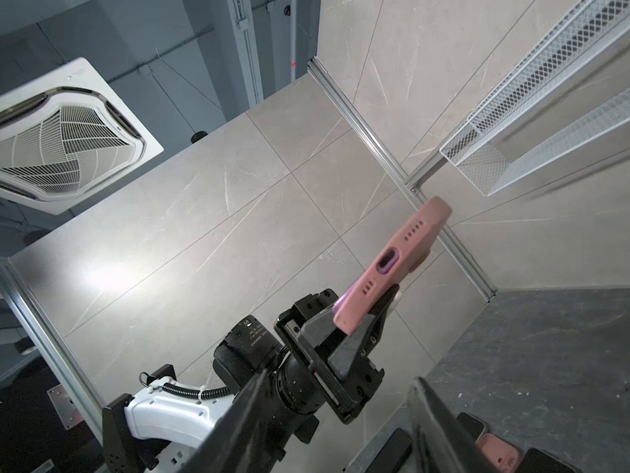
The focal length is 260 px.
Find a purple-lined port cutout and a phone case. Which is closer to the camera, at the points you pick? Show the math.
Purple-lined port cutout: pixel (390, 258), depth ≈ 11.7 cm
Phone case: pixel (497, 450), depth ≈ 41.6 cm
Comparison: 11.7 < 41.6
Answer: purple-lined port cutout
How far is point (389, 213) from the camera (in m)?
0.882
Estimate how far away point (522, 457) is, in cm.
37.8
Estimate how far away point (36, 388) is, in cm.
69.8
